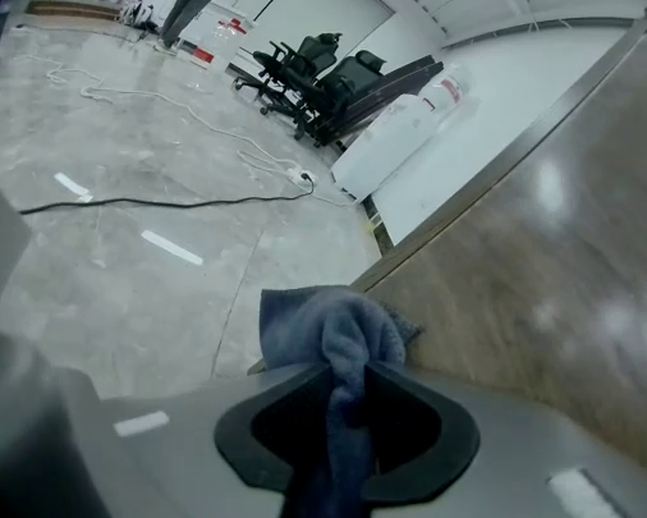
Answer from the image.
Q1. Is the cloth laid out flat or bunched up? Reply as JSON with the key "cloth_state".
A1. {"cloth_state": "bunched up"}

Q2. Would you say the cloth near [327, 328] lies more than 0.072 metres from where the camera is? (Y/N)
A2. Y

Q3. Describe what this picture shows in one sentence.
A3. A gripper with dark jaws holds a crumpled blue-grey cloth at the edge of a shiny brown surface, with cables on a grey floor and black office chairs in the background.

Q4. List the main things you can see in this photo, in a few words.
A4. Gripper, blue-grey cloth, brown surface, office chairs, cables, floor

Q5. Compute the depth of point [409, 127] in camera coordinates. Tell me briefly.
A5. Close to 1.042 metres.

